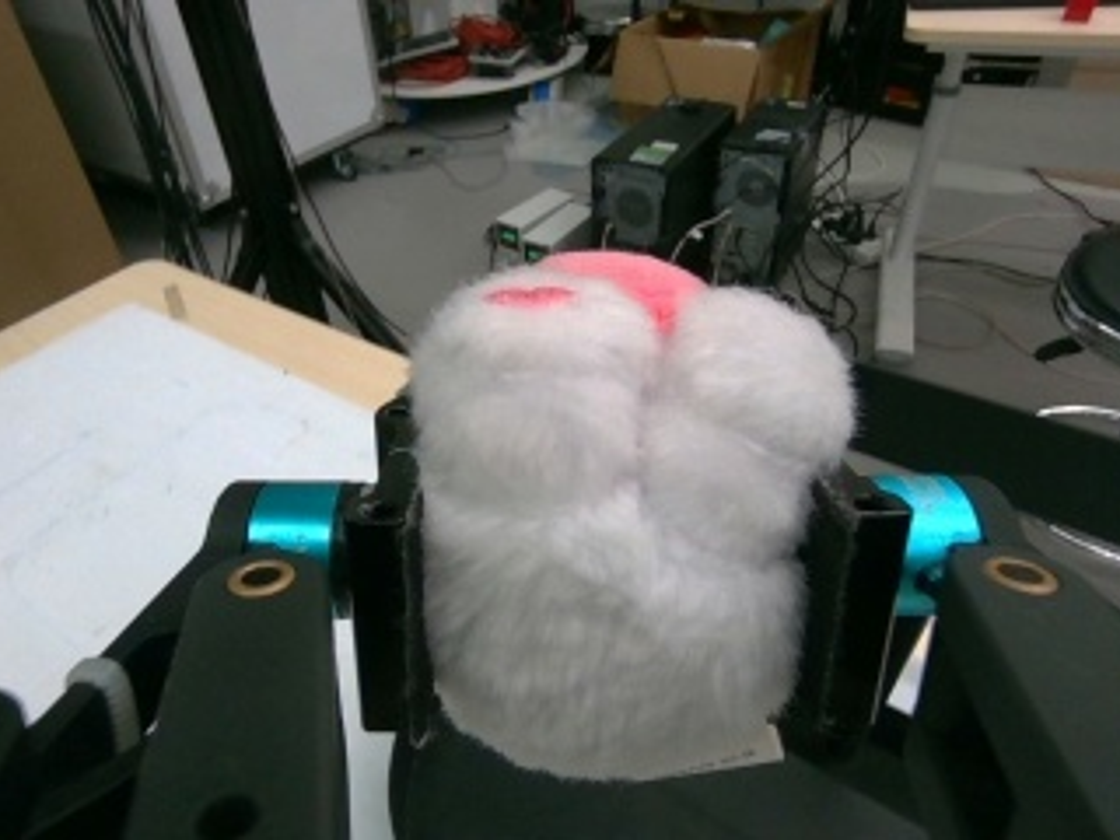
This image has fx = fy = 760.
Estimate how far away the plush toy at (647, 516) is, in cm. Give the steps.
Actual size ≈ 4.2 cm
Edges: (425, 516), (806, 516)
Size in the image = 806 - 425 = 381 px
Depth = focal length · actual size / size in the image = 760 · 4.2 / 381 = 8.4 cm
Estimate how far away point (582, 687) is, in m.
0.078
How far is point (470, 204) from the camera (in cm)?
225.9
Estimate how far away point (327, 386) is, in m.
0.541
